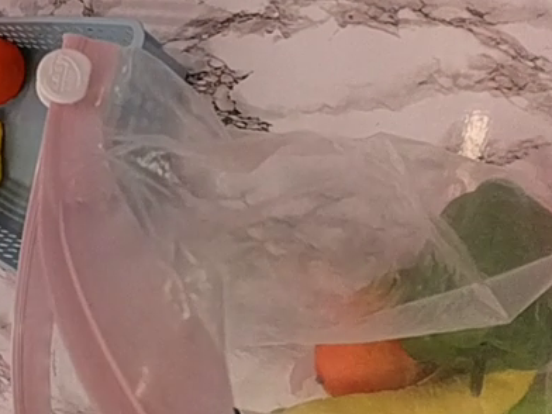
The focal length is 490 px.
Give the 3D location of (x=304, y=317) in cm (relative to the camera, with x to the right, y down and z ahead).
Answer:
(2.0, 7.2, 31.3)

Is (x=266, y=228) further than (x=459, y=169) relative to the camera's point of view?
Yes

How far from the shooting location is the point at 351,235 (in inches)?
12.59

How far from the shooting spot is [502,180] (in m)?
0.293

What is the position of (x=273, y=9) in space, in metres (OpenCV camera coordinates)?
(0.002, -0.161, 0.375)

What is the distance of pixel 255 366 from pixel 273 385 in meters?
0.018

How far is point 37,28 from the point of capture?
38.0 cm

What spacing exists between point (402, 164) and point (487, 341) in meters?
0.127

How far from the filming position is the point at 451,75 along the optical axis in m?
0.318

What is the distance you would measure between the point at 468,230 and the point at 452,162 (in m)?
0.048

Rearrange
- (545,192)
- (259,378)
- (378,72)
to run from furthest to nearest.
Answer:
(378,72) > (259,378) > (545,192)

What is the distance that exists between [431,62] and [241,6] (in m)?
0.167

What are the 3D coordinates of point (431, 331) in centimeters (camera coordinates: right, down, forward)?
(9.4, 7.4, 27.6)

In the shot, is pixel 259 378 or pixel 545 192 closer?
pixel 545 192

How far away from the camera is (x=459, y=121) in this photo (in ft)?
1.027

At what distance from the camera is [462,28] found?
1.043 ft

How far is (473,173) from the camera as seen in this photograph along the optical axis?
301mm

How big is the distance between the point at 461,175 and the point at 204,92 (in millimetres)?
211

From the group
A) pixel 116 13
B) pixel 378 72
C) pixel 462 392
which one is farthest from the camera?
pixel 116 13

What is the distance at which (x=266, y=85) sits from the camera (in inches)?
14.51

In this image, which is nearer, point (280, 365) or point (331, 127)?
point (280, 365)

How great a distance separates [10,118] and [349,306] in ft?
1.351

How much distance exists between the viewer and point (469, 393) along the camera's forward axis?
0.251 meters
